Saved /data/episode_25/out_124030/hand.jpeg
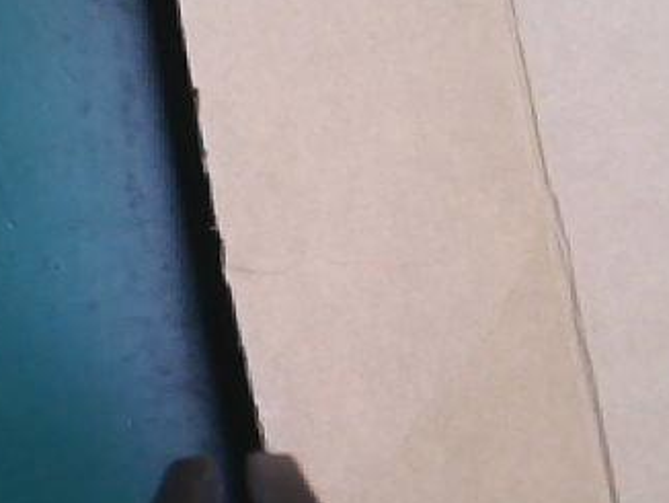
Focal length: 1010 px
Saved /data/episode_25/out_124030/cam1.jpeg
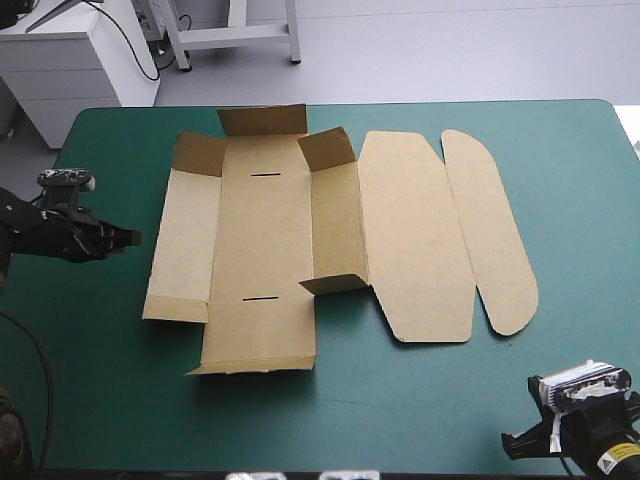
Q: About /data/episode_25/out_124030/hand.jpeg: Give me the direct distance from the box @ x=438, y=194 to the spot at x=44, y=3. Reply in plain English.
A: A string stretched from the box @ x=438, y=194 to the spot at x=44, y=3 would measure 4.3 in.
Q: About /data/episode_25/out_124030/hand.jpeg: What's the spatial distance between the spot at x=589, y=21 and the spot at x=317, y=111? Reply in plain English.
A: Taking depth into account, the spot at x=589, y=21 and the spot at x=317, y=111 are 3.1 in apart.
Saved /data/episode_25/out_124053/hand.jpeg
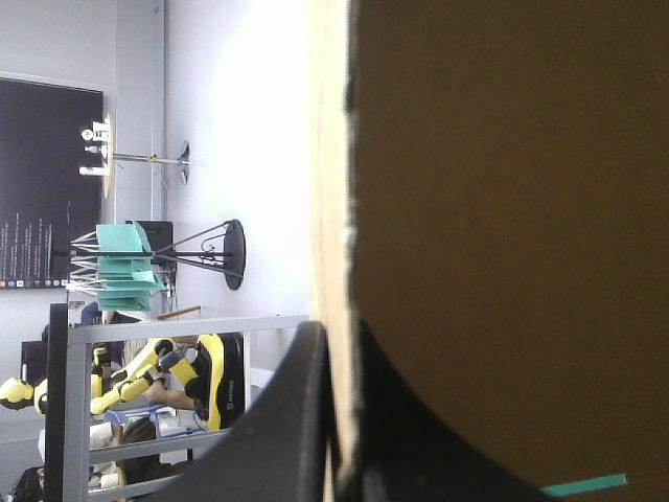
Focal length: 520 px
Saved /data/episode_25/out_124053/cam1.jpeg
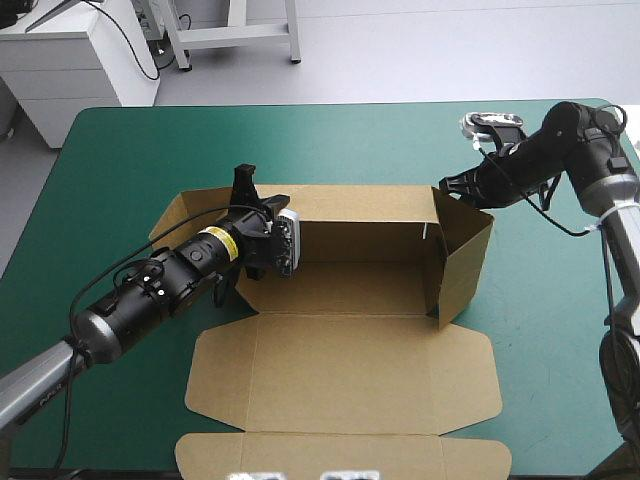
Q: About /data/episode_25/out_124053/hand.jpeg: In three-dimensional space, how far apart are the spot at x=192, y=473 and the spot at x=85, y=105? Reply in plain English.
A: distance from the spot at x=192, y=473 to the spot at x=85, y=105 is roughly 160.7 in
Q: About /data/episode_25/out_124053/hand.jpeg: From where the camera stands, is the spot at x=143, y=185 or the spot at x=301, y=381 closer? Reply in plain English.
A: Between the spot at x=143, y=185 and the spot at x=301, y=381, the lens is nearest to the spot at x=301, y=381.
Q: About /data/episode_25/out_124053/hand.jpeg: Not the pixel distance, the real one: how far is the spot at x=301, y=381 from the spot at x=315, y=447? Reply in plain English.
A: The estimated distance from the spot at x=315, y=447 to the spot at x=301, y=381 is 0.7 in.
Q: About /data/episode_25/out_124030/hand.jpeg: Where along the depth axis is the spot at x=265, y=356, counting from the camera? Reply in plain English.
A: The distance from the camera to the spot at x=265, y=356 comes out to 9.7 in.
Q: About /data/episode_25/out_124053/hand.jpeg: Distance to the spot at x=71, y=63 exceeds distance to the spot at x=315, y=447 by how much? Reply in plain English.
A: From the camera, the spot at x=71, y=63 is more distant than the spot at x=315, y=447 by 142.3 in.
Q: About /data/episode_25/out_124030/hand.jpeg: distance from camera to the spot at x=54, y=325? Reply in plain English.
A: The range from the camera to the spot at x=54, y=325 is 9.2 in.
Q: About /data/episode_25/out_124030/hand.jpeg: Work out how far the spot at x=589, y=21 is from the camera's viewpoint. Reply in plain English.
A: The depth at the spot at x=589, y=21 is 11.1 in.
